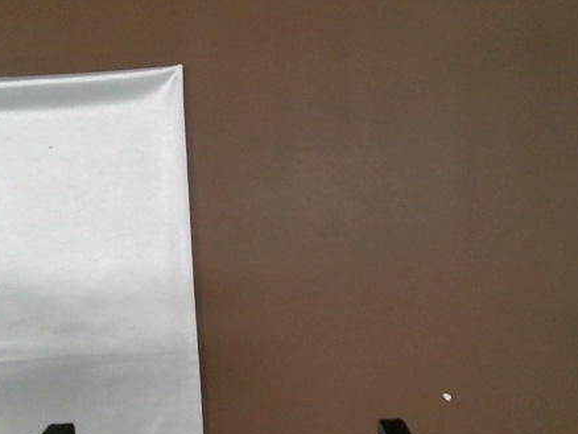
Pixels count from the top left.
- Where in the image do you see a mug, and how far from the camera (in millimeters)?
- no mug visible
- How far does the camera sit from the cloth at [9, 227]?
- 583 mm
